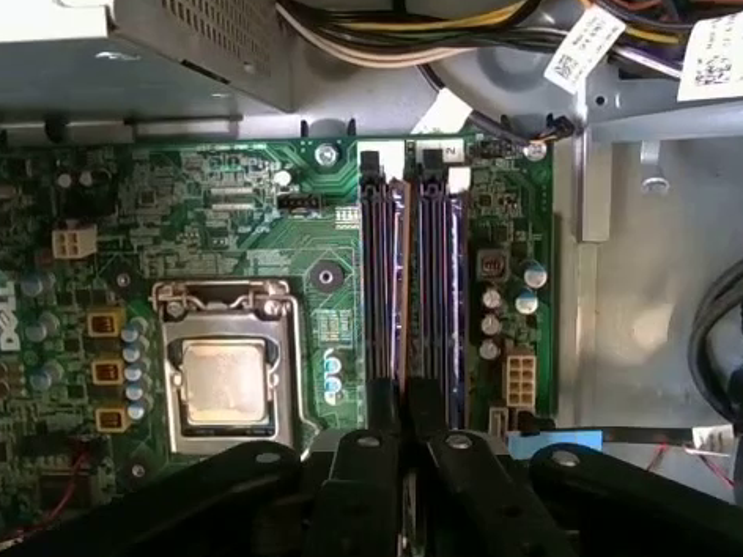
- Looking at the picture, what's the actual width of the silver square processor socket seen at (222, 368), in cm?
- Around 3.1 centimetres.
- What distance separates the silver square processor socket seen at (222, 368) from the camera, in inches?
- Around 8.9 inches.
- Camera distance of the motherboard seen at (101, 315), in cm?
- Around 22.3 centimetres.
